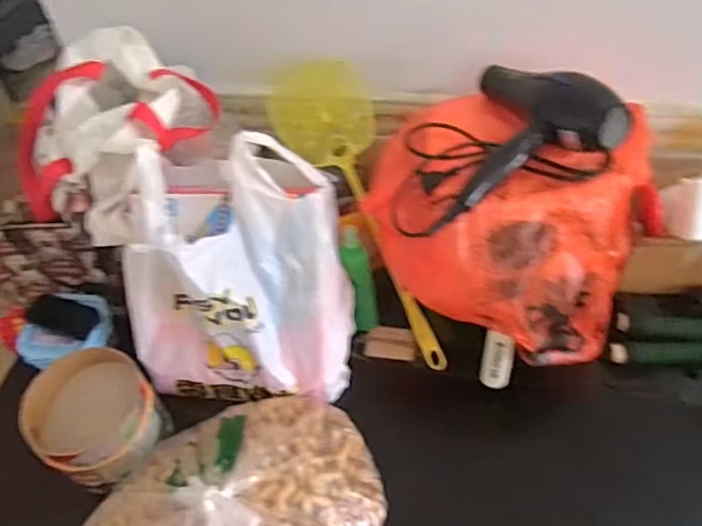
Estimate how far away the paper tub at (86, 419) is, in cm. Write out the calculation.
Opposite edges: (40, 460), (140, 368)
True span ≈ 17.7 cm
Span in the image = √((140 - 40)² + (460 - 368)²) = 136 px
Focal length ≈ 620 px
Depth = focal length × true span / span in the image = 620 × 17.7 / 136 = 80.7 cm
